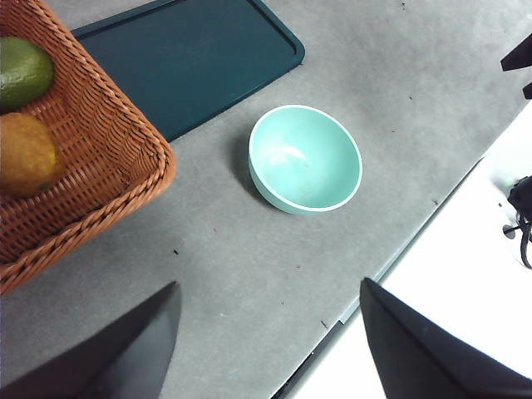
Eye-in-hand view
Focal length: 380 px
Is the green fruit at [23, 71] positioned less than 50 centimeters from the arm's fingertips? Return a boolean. True
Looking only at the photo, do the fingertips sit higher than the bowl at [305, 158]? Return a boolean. False
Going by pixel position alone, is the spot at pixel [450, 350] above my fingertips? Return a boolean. False
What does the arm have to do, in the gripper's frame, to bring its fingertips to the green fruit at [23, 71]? Left by 21.2 centimeters, up by 6.1 centimeters, forward by 23.4 centimeters
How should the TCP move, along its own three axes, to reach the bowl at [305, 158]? Right by 3.7 centimeters, down by 3.6 centimeters, forward by 32.0 centimeters
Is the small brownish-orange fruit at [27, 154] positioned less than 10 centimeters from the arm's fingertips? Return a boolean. False
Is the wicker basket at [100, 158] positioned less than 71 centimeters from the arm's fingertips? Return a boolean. True
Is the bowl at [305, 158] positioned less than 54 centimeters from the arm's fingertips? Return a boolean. True
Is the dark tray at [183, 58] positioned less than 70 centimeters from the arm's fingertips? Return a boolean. True
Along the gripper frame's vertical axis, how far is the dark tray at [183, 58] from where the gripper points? Up by 7.1 centimeters
